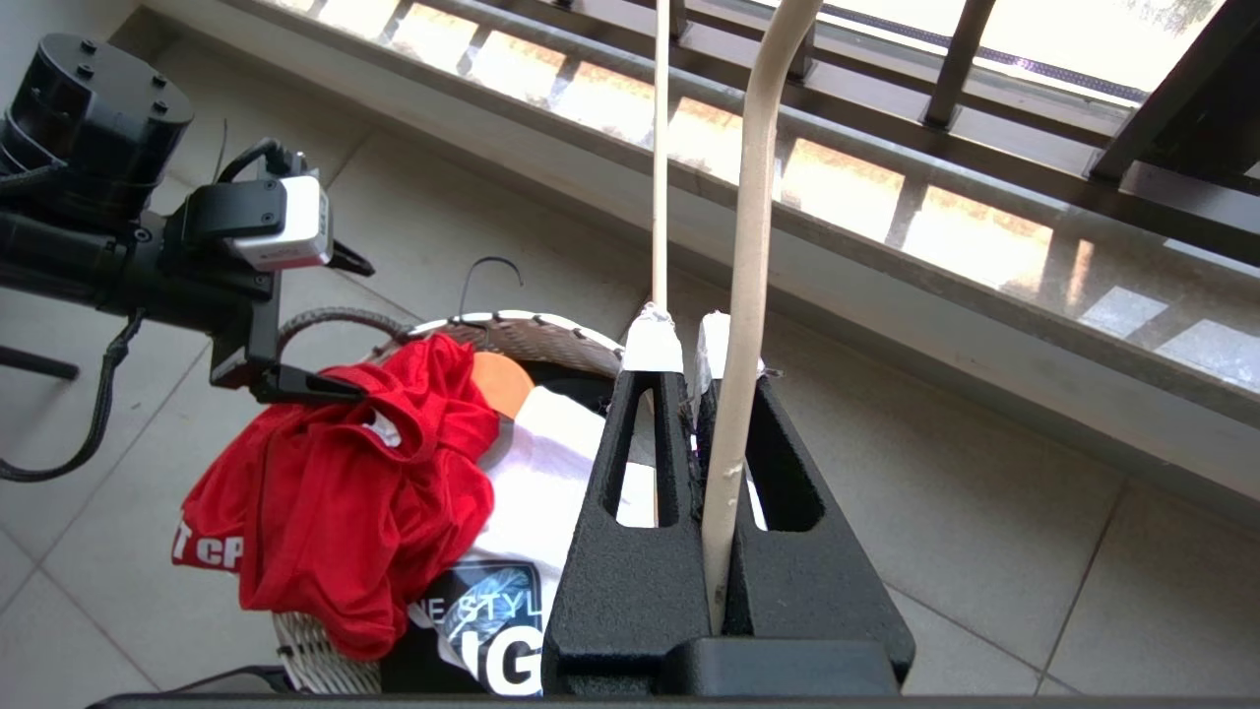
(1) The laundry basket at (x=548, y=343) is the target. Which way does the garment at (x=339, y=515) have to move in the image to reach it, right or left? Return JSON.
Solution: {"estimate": "right"}
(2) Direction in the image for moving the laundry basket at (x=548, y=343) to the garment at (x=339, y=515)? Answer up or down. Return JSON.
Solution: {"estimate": "down"}
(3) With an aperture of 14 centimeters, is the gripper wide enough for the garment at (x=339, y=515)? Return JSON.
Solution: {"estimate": false}
